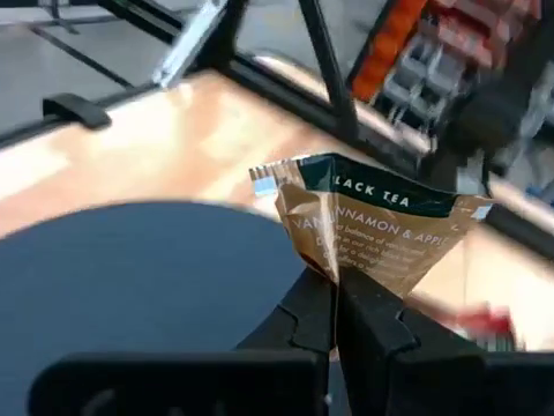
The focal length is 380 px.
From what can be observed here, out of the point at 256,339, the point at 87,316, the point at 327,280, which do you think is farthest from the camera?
the point at 87,316

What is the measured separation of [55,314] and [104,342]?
0.110ft

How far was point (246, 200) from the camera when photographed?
378mm

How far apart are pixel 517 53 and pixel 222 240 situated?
36.9 centimetres

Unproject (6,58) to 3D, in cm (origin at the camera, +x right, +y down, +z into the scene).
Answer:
(-125.6, -69.5, 177.1)

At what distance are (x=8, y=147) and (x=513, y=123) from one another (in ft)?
1.64

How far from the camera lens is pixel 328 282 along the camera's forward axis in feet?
0.28

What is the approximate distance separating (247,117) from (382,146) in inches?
8.01

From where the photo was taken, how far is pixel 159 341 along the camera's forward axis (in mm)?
238

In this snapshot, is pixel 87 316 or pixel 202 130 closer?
pixel 87 316

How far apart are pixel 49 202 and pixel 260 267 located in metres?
0.17

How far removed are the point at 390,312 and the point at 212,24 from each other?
506mm

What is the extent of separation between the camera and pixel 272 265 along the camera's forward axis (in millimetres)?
322

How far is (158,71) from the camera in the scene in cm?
47.5

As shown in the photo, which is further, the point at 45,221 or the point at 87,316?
the point at 45,221

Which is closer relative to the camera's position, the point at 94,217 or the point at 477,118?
the point at 94,217

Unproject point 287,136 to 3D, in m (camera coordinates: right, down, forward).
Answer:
(0.016, -0.097, 0.510)

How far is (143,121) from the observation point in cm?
40.9

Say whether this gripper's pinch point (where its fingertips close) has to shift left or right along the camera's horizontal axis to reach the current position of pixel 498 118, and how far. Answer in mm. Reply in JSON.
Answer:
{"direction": "right", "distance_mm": 239}

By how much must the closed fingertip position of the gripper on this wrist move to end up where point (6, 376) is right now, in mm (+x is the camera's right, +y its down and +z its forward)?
(-155, 68, 88)

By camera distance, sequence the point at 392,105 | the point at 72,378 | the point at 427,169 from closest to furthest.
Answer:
the point at 72,378
the point at 427,169
the point at 392,105

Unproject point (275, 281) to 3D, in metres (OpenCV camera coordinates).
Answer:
(-0.001, 0.061, 0.310)

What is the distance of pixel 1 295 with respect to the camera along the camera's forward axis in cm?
22.3

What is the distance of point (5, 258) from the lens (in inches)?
9.45

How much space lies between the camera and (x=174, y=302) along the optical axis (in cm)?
26.1

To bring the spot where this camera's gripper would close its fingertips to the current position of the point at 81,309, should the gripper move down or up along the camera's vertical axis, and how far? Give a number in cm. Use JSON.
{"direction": "down", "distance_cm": 4.4}

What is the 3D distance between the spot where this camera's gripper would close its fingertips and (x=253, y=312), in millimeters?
185
